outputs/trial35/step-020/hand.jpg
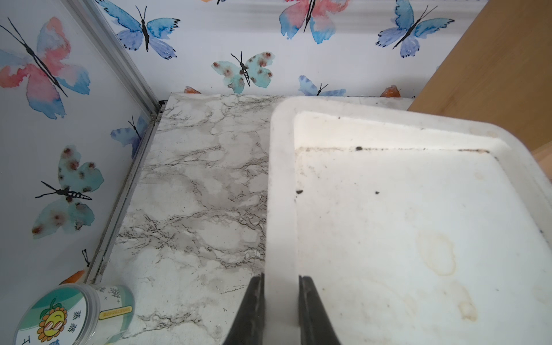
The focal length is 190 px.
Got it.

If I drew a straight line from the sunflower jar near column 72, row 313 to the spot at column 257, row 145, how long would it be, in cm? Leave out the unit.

37.1

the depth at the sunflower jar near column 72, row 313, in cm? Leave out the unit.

23.3

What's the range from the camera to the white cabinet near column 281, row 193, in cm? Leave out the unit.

9.2

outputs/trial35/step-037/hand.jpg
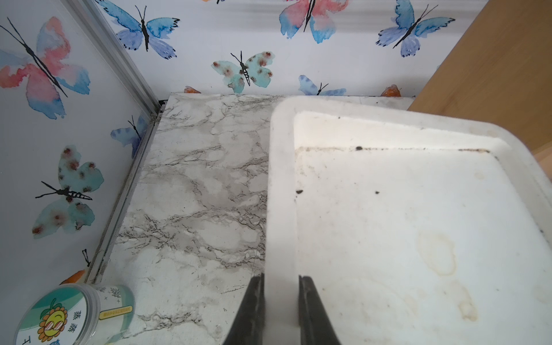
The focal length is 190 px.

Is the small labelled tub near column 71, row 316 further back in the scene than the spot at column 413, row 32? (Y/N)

N

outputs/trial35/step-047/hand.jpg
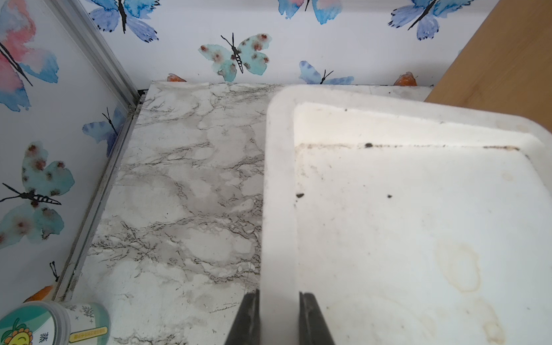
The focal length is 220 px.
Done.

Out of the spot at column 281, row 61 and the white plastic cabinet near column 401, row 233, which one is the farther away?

spot at column 281, row 61

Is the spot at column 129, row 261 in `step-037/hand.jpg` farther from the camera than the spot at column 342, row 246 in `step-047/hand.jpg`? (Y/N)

Y

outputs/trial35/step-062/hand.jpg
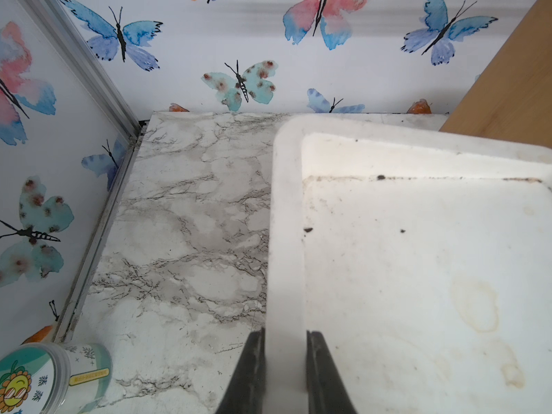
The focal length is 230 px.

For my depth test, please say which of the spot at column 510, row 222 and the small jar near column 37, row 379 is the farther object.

small jar near column 37, row 379

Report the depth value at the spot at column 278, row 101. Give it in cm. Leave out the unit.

50.5

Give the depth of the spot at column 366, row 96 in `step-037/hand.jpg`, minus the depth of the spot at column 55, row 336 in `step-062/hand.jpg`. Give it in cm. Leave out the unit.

15.5

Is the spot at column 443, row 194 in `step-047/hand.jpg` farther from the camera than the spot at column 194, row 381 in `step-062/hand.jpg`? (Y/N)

N

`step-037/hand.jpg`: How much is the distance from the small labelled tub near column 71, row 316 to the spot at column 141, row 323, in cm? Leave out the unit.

9.3

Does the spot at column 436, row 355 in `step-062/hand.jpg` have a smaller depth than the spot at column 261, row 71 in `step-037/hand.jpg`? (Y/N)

Y

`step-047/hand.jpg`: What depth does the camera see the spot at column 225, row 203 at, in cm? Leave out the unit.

38.4

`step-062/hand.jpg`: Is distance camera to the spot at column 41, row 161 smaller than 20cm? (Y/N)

N

